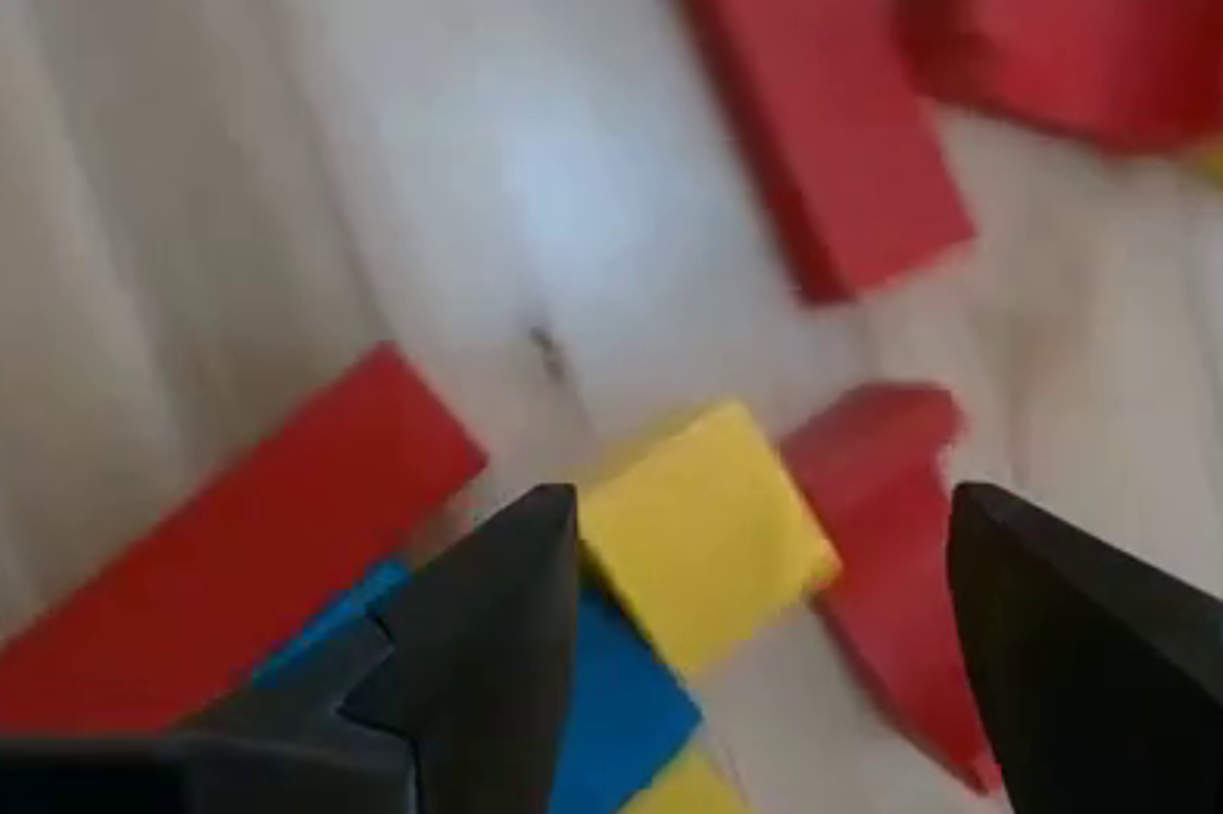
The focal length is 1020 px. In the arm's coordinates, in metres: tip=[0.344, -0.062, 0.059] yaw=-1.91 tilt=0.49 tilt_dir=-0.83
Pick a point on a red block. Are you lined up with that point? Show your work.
Red block: at (896, 572)
Going straight down, the gripper lands at: (670, 500)
Offset right in the picture ≈ 0.044 m
Offset up in the picture ≈ -0.014 m
Picture right, in the arm's axes = (cos(yaw), sin(yaw)) = (cos(-1.91), sin(-1.91)) = (-0.333, -0.943)
Picture up, in the arm's axes = (-sin(yaw), cos(yaw)) = (0.943, -0.333)
Move = offset right × picture right + offset up × picture up = 0.044 × (-0.333, -0.943) + (-0.014) × (0.943, -0.333) = (-0.028, -0.037) m
New position = tip + move = (0.344, -0.062) + (-0.028, -0.037) = (0.316, -0.099) m
Distance to move = √((-0.028)² + (-0.037)²) = 0.046 m
Lined up (within 0.02 m)? 0.046 ≥ 0.02, so no
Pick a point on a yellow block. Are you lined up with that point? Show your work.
Yellow block: at (700, 534)
Going straight down, the gripper lands at: (670, 500)
Offset right in the picture ≈ 0.004 m
Offset up in the picture ≈ -0.005 m
Picture right, in the arm's axes = (cos(yaw), sin(yaw)) = (cos(-1.91), sin(-1.91)) = (-0.333, -0.943)
Picture up, in the arm's axes = (-sin(yaw), cos(yaw)) = (0.943, -0.333)
Move = offset right × picture right + offset up × picture up = 0.004 × (-0.333, -0.943) + (-0.005) × (0.943, -0.333) = (-0.006, -0.002) m
New position = tip + move = (0.344, -0.062) + (-0.006, -0.002) = (0.338, -0.064) m
Distance to move = √((-0.006)² + (-0.002)²) = 0.006 m
Lined up (within 0.02 m)? 0.006 < 0.02, so yes
